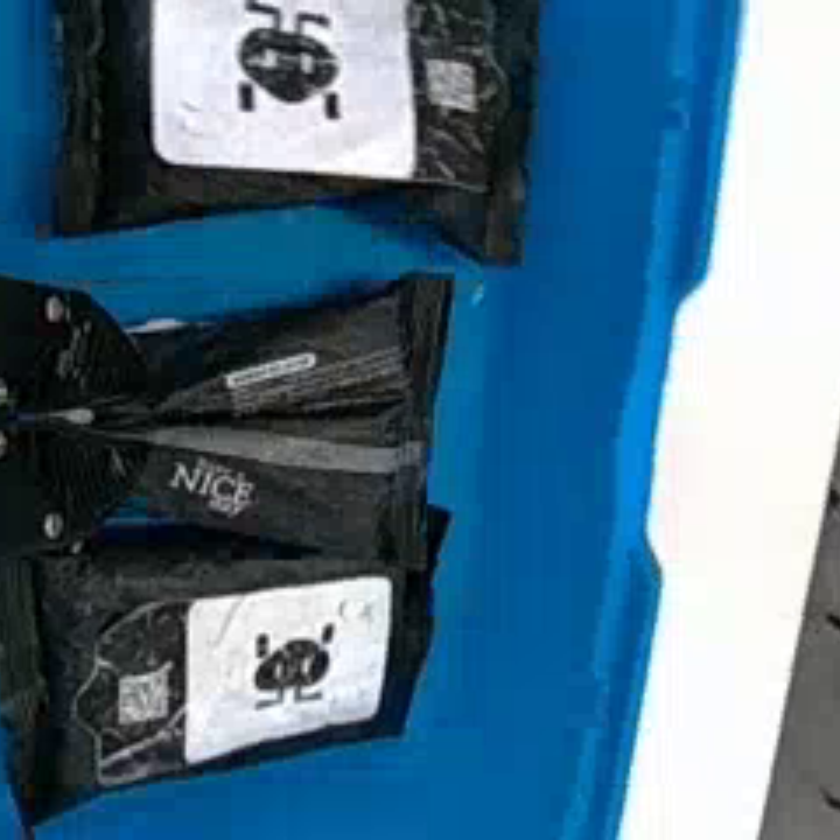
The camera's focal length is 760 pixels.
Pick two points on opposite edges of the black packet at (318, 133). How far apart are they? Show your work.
True size ≈ 12.8 cm
Edge pixels: (64, 133), (526, 133)
Size in the image = 526 − 64 = 462 px
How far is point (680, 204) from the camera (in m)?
0.211
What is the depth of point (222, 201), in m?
0.196
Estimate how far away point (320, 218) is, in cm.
23.9
